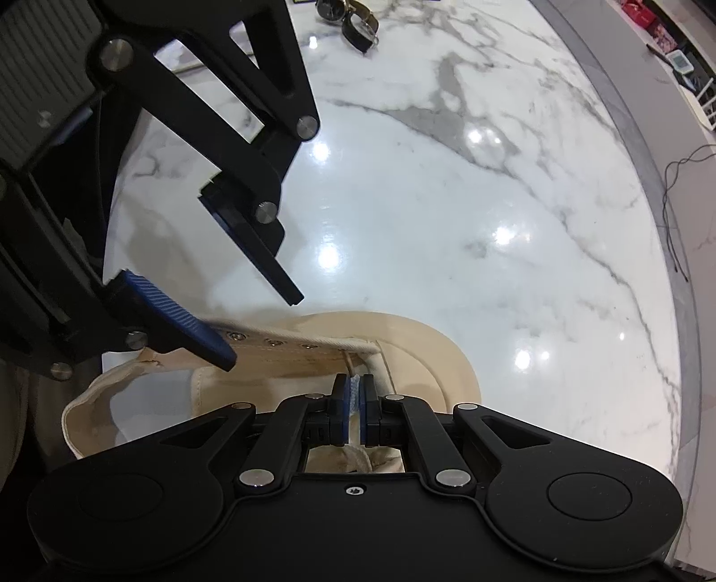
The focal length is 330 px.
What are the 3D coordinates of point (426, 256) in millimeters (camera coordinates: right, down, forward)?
(52, -33, 243)

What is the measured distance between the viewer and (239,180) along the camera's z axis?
0.083 meters

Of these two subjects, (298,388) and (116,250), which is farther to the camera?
(116,250)

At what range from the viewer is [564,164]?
27.7 centimetres

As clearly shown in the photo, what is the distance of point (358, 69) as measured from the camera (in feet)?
0.899

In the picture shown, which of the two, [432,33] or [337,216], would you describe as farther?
[432,33]

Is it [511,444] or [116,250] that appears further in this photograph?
[116,250]

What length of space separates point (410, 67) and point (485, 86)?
8.4 cm

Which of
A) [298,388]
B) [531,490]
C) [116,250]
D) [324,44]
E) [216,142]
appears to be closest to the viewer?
[531,490]

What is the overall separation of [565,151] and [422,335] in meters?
0.282

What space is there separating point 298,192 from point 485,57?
292 millimetres

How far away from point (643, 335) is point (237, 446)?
374 mm

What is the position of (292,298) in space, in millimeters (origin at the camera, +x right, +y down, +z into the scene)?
(-24, -1, 127)

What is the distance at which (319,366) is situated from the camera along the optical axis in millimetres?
164

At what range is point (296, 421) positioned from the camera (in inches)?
3.29

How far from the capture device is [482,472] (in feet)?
0.217

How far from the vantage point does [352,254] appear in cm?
23.8

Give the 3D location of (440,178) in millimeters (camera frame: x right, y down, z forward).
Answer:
(70, -101, 257)

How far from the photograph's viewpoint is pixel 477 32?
0.310 m

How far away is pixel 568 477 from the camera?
4.9cm

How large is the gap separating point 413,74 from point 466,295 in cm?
22.9

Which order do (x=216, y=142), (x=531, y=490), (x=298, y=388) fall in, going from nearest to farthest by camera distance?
(x=531, y=490)
(x=216, y=142)
(x=298, y=388)

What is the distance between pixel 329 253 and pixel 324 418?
0.510 ft
